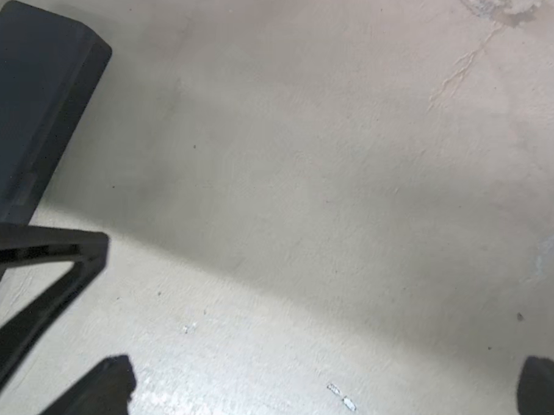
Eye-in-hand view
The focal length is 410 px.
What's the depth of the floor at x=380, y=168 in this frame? 22.1 cm.
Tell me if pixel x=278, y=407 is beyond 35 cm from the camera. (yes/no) No.
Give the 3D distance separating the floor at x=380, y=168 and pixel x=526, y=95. The distance is about 8.9 cm.
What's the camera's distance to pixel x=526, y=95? Roughly 20.5 cm from the viewpoint.
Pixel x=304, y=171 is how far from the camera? Around 23.2 cm.
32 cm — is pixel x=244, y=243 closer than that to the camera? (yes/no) Yes.
